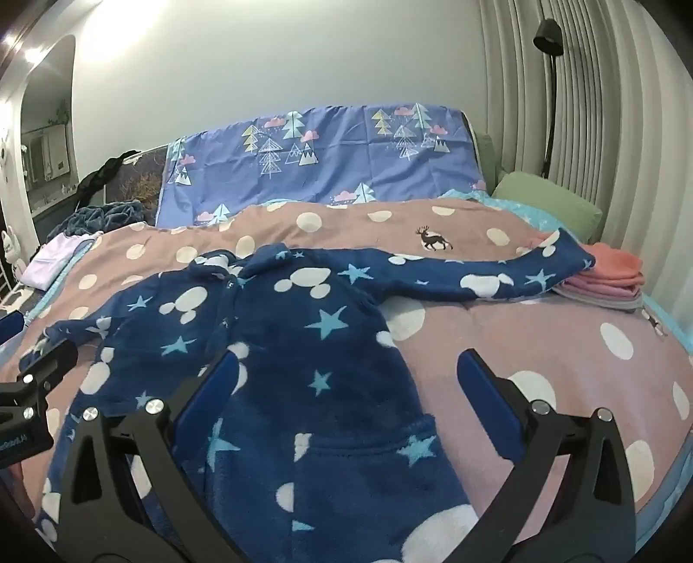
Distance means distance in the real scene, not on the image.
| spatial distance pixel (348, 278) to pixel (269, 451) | 10 in. |
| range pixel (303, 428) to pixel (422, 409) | 4 in. |
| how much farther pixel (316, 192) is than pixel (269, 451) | 34 in. |
